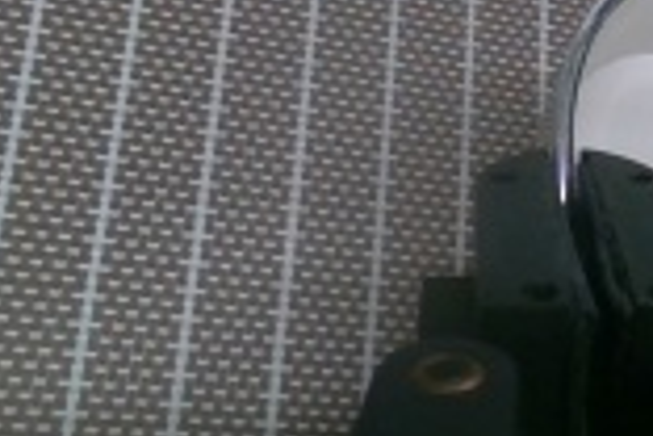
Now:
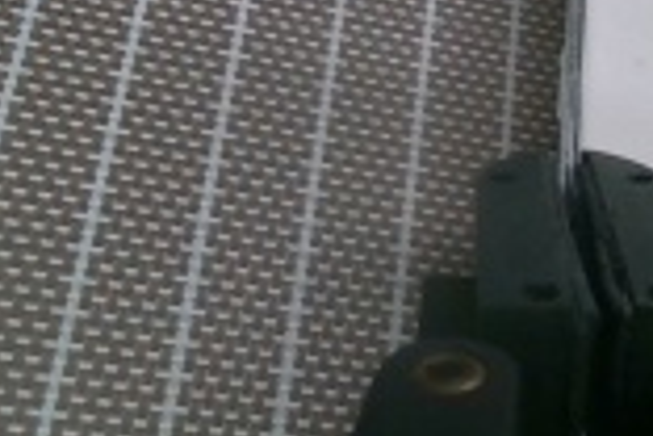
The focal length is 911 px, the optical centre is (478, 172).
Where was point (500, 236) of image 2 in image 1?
on the gripper
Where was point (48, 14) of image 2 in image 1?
out of view
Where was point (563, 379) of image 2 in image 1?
on the gripper
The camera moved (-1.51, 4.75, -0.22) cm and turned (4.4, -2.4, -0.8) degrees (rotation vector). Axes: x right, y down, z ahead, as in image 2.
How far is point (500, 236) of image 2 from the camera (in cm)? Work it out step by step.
Match in image 1: it moves with the camera, so can't triangulate
Depth by eye ≈ 8.7 cm
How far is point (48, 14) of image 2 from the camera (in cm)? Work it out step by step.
Match in image 1: out of view, so can't triangulate
Depth by eye ≈ 11.5 cm
